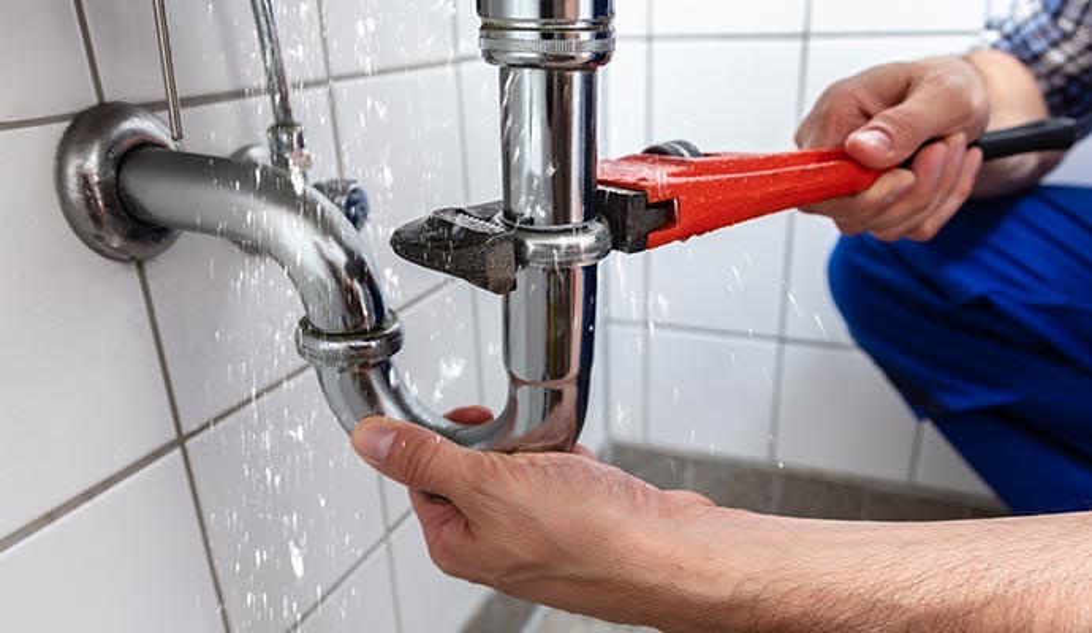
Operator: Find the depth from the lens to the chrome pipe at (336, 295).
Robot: The camera is 40.2 centimeters from the chrome pipe at (336, 295).
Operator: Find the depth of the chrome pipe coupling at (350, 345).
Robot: The camera is 41.1 centimeters from the chrome pipe coupling at (350, 345).
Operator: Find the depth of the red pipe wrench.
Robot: The camera is 45.2 centimeters from the red pipe wrench.
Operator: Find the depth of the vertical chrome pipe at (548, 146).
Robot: The camera is 37.9 centimeters from the vertical chrome pipe at (548, 146).
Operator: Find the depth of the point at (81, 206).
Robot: The camera is 39.1 centimeters from the point at (81, 206).
